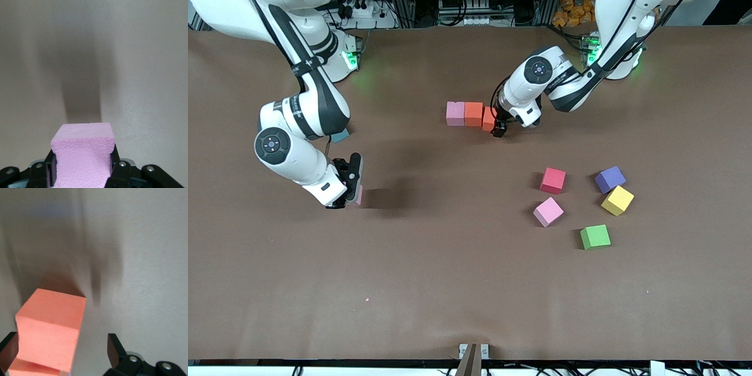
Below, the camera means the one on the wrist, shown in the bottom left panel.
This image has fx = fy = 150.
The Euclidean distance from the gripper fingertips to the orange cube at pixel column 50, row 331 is 35 mm.
